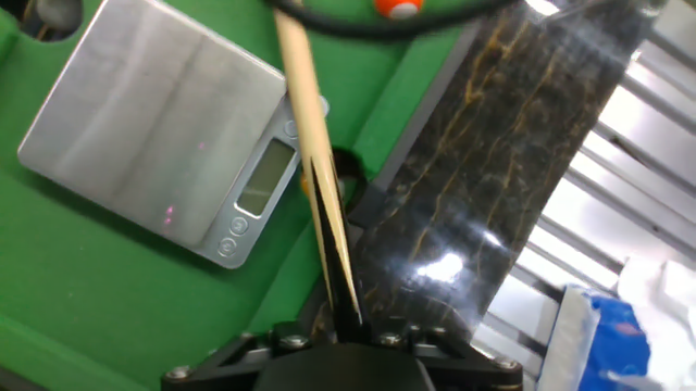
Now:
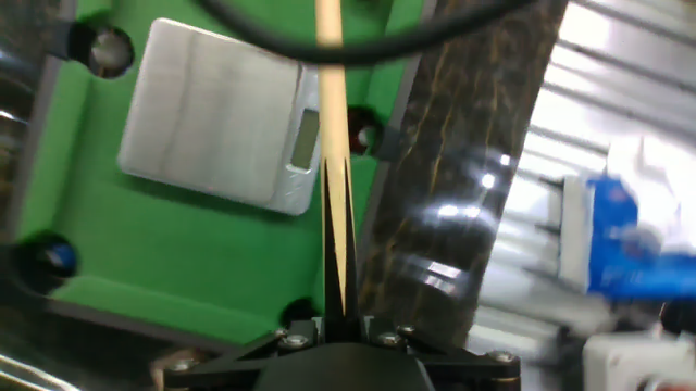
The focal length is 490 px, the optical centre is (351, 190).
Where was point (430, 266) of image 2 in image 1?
hidden
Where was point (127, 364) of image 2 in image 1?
out of view
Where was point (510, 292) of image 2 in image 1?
out of view
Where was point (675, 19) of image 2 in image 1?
out of view
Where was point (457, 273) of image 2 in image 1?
hidden
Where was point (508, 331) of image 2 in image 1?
out of view
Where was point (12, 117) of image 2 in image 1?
out of view
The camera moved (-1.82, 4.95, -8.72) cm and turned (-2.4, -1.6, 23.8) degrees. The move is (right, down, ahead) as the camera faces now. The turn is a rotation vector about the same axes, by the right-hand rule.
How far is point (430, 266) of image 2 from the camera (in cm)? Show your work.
In image 1: hidden, so can't triangulate
Depth ≈ 42.4 cm
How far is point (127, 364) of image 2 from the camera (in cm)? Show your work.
In image 1: out of view, so can't triangulate
Depth ≈ 39.9 cm
